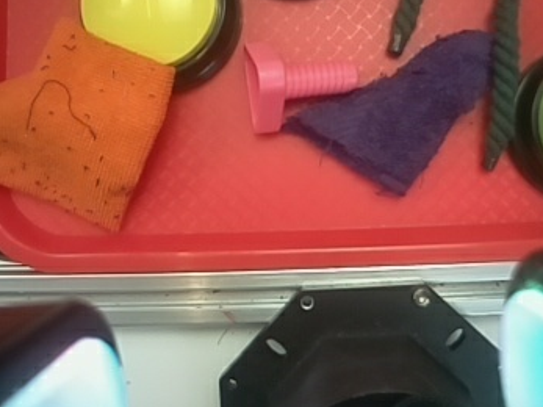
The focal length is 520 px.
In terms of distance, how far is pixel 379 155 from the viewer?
272 millimetres

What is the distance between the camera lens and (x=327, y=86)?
0.267 metres

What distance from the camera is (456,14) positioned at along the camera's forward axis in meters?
0.275

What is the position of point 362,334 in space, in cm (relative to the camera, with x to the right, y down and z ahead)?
(4.6, 6.7, 26.9)

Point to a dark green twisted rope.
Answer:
(510,33)

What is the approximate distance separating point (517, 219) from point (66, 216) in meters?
0.254

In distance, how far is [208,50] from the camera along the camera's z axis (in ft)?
0.885

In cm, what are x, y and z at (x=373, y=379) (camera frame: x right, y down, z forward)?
(4.2, 7.4, 21.9)

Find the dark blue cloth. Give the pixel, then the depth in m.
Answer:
(402, 108), 0.267 m

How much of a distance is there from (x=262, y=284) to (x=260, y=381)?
0.050m

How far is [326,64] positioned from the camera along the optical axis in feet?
0.879

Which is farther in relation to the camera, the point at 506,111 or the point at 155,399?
the point at 155,399

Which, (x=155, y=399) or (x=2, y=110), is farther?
(x=155, y=399)

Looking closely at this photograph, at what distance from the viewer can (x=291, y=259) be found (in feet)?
0.935

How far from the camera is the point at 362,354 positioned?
24.6 centimetres

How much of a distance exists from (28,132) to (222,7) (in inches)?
4.63

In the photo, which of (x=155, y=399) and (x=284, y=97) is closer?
(x=284, y=97)

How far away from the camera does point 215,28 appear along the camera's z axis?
266mm

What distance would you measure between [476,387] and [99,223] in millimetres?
218

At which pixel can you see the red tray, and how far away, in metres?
(316, 219), 0.288 metres
